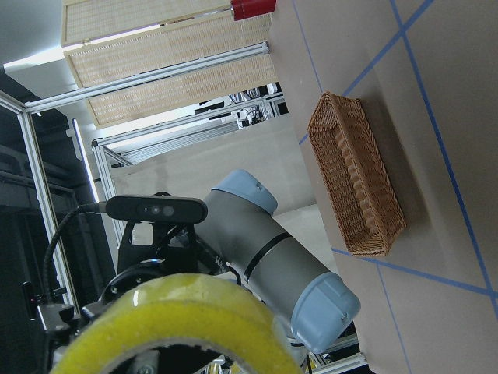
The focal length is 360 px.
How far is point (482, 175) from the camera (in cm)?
45.0
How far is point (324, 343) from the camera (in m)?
0.355
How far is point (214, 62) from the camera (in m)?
1.281
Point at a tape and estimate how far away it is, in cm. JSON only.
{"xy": [189, 309], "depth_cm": 18.4}
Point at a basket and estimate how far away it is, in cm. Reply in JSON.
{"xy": [377, 209], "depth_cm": 65.8}
